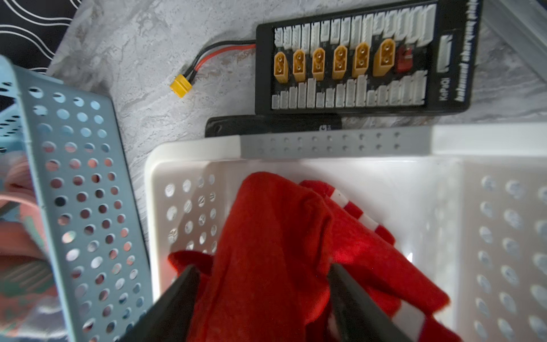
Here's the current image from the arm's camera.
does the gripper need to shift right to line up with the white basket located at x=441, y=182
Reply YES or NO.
YES.
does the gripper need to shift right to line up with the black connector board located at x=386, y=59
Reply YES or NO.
YES.
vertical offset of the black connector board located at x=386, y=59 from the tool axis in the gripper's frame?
Up 3.6 in.
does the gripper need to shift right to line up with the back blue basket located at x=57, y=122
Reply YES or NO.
NO.
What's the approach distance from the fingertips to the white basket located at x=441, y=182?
2.3 in.
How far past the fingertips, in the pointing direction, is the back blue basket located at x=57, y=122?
4.1 in.
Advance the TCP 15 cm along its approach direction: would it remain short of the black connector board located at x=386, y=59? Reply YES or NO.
NO.
